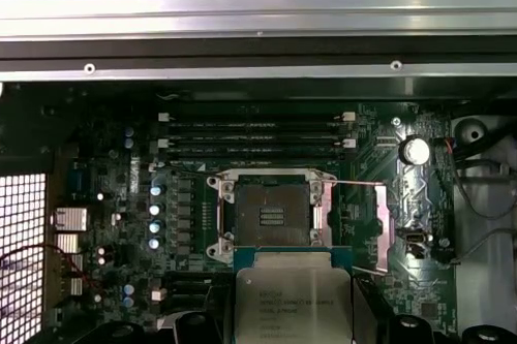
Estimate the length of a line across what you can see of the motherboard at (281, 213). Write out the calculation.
Actual size ≈ 30.2 cm
Edge pixels: (57, 211), (453, 215)
Size in pixels = √((453 - 57)² + (215 - 211)²) = 396 px
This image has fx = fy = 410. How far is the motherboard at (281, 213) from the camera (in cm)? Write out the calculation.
Depth = focal length × actual size / size in pixels = 410 × 30.2 / 396 = 31.3 cm
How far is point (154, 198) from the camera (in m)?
0.328
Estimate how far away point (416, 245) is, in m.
0.318
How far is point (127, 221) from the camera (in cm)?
32.8
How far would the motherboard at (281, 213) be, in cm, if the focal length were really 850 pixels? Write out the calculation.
Depth = focal length × actual size / size in pixels = 850 × 30.2 / 396 = 64.8 cm
